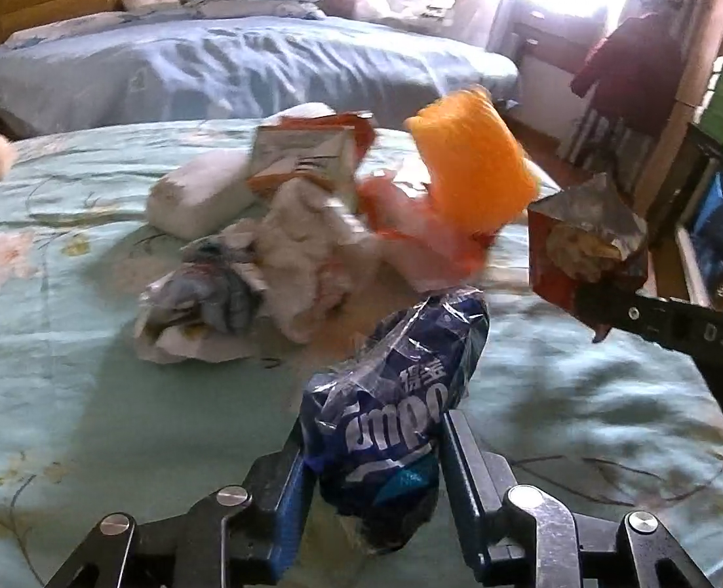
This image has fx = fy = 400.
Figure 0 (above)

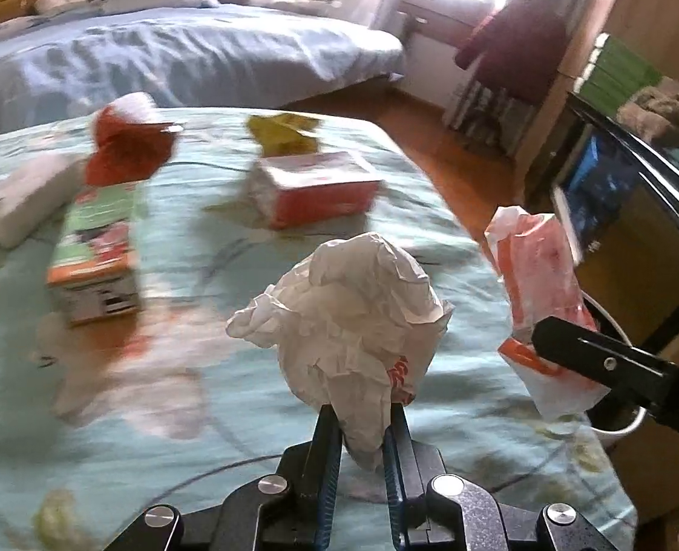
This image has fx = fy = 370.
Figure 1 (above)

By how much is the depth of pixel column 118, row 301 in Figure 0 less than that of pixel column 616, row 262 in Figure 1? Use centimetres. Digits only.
34.3

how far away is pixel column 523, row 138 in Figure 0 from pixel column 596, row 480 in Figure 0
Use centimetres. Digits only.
256.4

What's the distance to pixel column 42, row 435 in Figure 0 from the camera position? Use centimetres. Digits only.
12.6

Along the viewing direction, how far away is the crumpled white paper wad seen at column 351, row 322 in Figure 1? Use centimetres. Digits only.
11.0

